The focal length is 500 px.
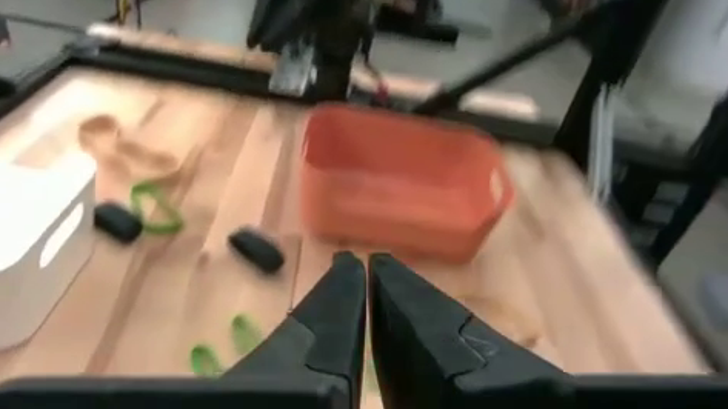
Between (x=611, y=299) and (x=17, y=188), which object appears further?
(x=611, y=299)

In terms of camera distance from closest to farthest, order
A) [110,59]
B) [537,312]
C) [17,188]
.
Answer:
1. [17,188]
2. [537,312]
3. [110,59]

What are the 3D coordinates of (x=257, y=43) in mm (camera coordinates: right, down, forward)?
(-74, -112, 337)

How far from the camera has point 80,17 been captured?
289.1 centimetres

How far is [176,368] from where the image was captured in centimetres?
33.9

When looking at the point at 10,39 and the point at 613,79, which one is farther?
the point at 10,39

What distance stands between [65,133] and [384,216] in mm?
369

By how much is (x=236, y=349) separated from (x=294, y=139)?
324 mm

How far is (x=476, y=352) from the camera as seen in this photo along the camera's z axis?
6.5cm

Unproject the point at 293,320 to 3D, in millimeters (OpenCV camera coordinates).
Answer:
(-10, 17, 73)

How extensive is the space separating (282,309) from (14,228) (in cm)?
23.7

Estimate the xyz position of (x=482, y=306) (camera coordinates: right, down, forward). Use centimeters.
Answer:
(10.4, 9.0, 45.6)

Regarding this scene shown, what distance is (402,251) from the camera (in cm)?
48.9

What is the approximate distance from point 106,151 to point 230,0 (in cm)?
334.0

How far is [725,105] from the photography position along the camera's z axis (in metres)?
0.752

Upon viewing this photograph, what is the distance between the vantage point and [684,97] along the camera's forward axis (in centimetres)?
344.2

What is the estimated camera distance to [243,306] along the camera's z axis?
0.396 meters

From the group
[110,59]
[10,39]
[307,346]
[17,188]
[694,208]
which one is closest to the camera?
[307,346]

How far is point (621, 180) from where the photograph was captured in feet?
2.518

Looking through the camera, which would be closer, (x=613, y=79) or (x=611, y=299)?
(x=611, y=299)

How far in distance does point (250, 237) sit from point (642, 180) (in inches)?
24.00

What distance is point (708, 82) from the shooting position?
3482 millimetres

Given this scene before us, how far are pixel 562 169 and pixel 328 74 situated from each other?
0.351 m
